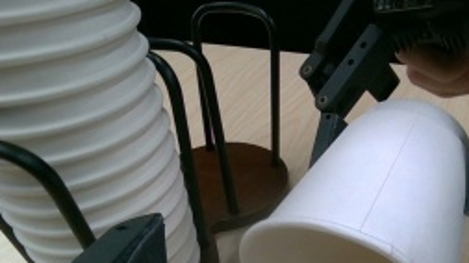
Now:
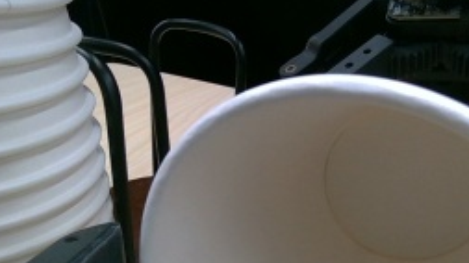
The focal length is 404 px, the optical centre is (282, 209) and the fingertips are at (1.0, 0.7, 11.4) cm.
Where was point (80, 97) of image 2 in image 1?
[153, 94]
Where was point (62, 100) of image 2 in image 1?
[142, 100]
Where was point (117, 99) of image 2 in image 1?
[178, 88]
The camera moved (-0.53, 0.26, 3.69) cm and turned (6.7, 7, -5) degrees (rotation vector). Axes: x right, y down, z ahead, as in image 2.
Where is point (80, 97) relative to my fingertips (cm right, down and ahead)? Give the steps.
In image 1: (153, 94)
Lens distortion: small
Without the rotation = (153, 94) rotated by (-6.7, -7, 5) degrees = (110, 127)
Disparity in x = 110 - 80 = 30 px
Pixels from centre = 110 - 282 = -172 px
Depth = (focal length × move right - pixels from centre × move ahead) / disparity = (404 × (-0.53) - (-172) × 3.69) / 30 = (-214.12 - (-634.68)) / 30 = 420.56 / 30 = 14.0 cm
Right of the camera = (x - centre x) × depth / focal length = (80 - 282) × 14.0 / 404 = -7.0 cm
Down from the camera = (y - centre y) × depth / focal length = (97 - 209) × 14.0 / 404 = -3.9 cm
From the fingertips = (right, down, depth) - fingertips = (-7.0, -3.9, 14.0) - (1.0, 0.7, 11.4) = (-8.0, -4.6, 2.6) cm
Between the fingers? no
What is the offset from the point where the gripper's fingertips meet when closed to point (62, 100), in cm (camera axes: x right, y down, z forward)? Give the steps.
In image 1: (142, 100)
Lens distortion: small
Without the rotation = (142, 100) rotated by (-6.7, -7, 5) degrees = (97, 131)
Disparity in x = 97 - 62 = 35 px
Pixels from centre = 97 - 282 = -185 px
Depth = (focal length × move right - pixels from centre × move ahead) / disparity = (404 × (-0.53) - (-185) × 3.69) / 35 = (-214.12 - (-682.65)) / 35 = 468.53 / 35 = 13.4 cm
Right of the camera = (x - centre x) × depth / focal length = (62 - 282) × 13.4 / 404 = -7.3 cm
Down from the camera = (y - centre y) × depth / focal length = (100 - 209) × 13.4 / 404 = -3.6 cm
From the fingertips = (right, down, depth) - fingertips = (-7.3, -3.6, 13.4) - (1.0, 0.7, 11.4) = (-8.3, -4.3, 2.0) cm
Between the fingers? no
